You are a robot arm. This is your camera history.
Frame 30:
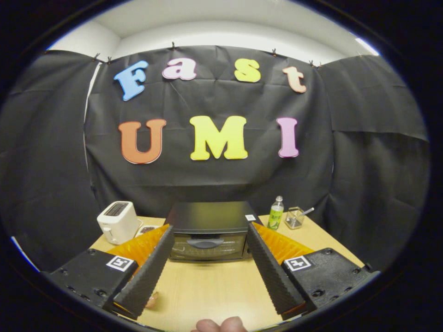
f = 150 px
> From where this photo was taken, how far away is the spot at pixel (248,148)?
approximately 90.7 centimetres
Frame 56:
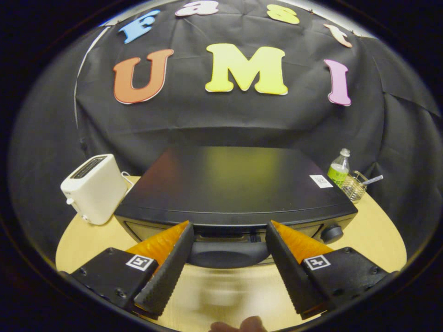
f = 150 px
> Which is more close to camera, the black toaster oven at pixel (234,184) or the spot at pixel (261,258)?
the spot at pixel (261,258)
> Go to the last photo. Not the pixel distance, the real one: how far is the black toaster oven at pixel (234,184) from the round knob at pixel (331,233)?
approximately 16.3 centimetres
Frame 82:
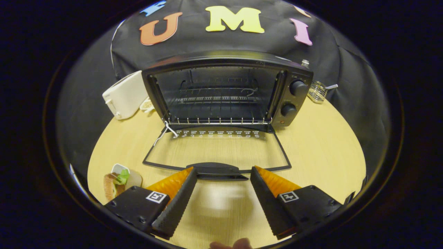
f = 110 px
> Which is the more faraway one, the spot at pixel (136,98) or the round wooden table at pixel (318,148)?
the spot at pixel (136,98)
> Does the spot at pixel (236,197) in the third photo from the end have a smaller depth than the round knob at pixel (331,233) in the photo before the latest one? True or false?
false
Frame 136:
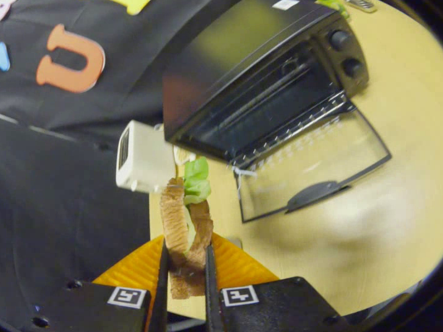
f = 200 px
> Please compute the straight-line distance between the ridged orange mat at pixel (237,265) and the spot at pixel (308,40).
approximately 27.5 centimetres
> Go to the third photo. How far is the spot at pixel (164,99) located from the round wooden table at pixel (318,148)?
approximately 45.4 centimetres
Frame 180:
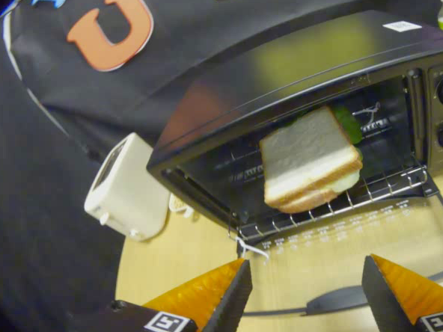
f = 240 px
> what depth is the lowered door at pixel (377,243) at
approximately 22.2 centimetres
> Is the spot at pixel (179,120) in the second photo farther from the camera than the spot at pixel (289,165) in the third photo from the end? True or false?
true
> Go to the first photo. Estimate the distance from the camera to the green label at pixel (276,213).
approximately 63.6 centimetres
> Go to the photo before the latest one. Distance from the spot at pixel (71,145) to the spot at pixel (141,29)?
approximately 76.5 centimetres
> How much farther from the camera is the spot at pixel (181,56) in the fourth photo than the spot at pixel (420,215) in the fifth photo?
16.1 centimetres
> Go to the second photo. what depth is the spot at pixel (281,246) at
approximately 9.1 centimetres
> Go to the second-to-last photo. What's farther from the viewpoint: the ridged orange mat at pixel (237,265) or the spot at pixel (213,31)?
the spot at pixel (213,31)
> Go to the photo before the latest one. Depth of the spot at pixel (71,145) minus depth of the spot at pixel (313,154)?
approximately 47.8 centimetres
